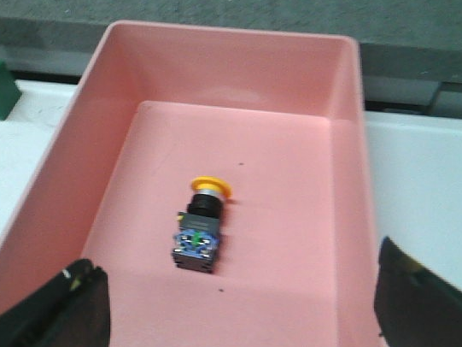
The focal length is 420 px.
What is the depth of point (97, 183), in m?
0.391
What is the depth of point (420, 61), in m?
0.417
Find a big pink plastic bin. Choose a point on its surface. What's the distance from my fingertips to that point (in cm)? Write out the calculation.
Where the fingertips would meet: pixel (241, 286), depth ~ 11.7 cm
Big pink plastic bin: pixel (175, 104), depth ~ 48.0 cm
Ahead = object depth - fingertip depth = 48.0 - 11.7 = 36.3 cm
Right of the fingertips ~ -6.6 cm
Down from the fingertips ~ -10.8 cm
Total distance = sqrt(ahead**2 + right**2 + down**2) = sqrt(36.3**2 + (-6.6)**2 + (-10.8)**2) = 38.4 cm
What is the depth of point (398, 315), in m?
0.102
